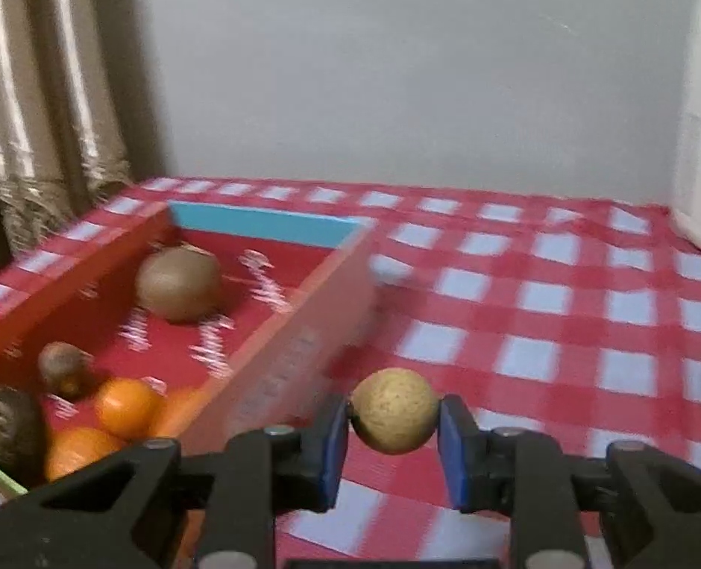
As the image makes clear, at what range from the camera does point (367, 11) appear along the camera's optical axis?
1.647ft

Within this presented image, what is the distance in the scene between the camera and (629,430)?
23.5 cm

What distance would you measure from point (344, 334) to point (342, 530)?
0.400 feet

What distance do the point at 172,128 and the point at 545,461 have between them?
691mm

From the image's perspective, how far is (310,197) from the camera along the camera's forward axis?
0.527 m

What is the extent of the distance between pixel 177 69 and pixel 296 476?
64.9 centimetres

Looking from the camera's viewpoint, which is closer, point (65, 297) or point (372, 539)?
point (372, 539)

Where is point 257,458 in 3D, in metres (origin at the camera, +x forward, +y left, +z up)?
(0.086, 0.015, -0.028)

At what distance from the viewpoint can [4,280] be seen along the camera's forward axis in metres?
0.455

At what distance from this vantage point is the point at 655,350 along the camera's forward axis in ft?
0.912

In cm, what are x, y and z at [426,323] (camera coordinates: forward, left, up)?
(33.4, -4.6, -2.3)

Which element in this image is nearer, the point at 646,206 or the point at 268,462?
the point at 268,462

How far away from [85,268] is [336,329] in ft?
0.566

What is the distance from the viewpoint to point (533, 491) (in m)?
0.074

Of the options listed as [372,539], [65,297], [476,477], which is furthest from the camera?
[65,297]

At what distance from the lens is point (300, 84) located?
22.54 inches

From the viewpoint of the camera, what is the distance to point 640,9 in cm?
39.1

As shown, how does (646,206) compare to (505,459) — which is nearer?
(505,459)

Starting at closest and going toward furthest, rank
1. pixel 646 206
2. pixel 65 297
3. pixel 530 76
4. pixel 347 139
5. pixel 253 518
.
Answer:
pixel 253 518
pixel 65 297
pixel 646 206
pixel 530 76
pixel 347 139

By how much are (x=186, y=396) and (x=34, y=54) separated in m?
0.561

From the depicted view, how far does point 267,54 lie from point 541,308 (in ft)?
1.365

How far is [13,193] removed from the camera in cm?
62.7

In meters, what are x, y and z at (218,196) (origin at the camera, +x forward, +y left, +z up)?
(0.564, 0.138, 0.091)
